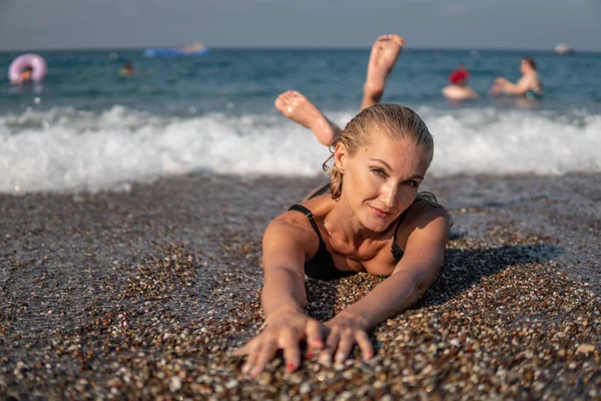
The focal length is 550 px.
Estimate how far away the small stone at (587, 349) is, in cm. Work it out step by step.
Endpoints: (576, 348), (594, 350)
Physical size ~ 8.4 cm
Size in the image = sqrt((594 - 576)**2 + (350 - 348)**2) = 18 px
Depth = focal length * physical size / size in the image = 550 * 8.4 / 18 = 256.7 cm
